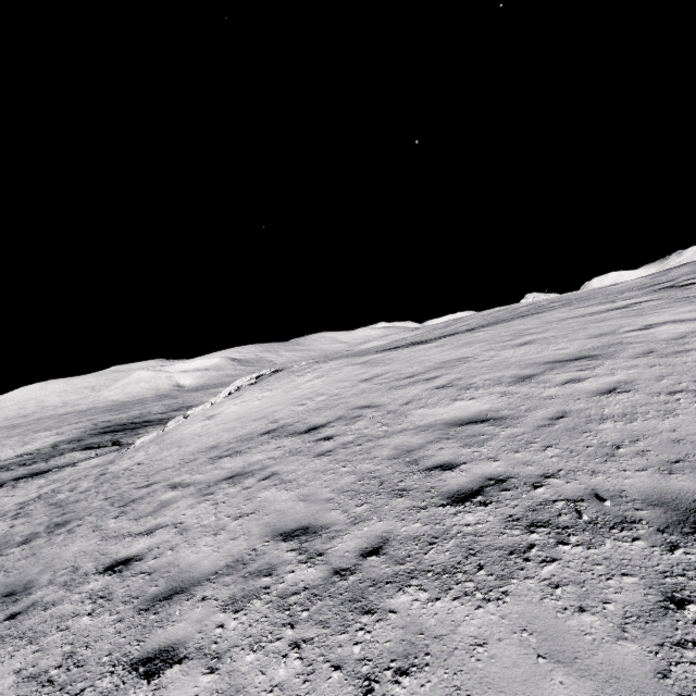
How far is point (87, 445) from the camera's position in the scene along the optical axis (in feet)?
170

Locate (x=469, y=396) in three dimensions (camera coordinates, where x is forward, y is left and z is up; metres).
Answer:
(8.66, -3.02, -1.20)

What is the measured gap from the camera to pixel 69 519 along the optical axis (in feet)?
32.8

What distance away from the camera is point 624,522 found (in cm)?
323

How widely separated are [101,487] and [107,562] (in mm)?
8272

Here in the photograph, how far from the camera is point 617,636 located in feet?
7.39

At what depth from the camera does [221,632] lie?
11.3ft

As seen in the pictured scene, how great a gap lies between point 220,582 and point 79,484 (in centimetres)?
1546

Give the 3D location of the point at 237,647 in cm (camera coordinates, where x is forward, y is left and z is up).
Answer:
(319, 101, -275)

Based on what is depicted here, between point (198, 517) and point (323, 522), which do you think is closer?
point (323, 522)

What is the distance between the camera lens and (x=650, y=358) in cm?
772

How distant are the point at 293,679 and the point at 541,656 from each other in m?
1.82

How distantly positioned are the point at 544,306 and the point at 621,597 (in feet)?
76.9

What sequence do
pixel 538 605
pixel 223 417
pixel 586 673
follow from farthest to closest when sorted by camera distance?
pixel 223 417, pixel 538 605, pixel 586 673

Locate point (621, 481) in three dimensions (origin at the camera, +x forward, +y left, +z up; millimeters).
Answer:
(3852, -3027, -1474)

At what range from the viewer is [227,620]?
3598 millimetres

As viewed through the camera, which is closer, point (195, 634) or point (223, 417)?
point (195, 634)

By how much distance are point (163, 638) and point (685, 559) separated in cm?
484

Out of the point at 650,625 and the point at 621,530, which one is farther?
the point at 621,530

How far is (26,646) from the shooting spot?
14.3 ft

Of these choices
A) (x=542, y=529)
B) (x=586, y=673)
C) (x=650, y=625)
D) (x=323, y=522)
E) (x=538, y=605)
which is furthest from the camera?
(x=323, y=522)

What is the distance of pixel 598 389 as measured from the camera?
6758 mm

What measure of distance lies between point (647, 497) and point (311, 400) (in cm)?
1087
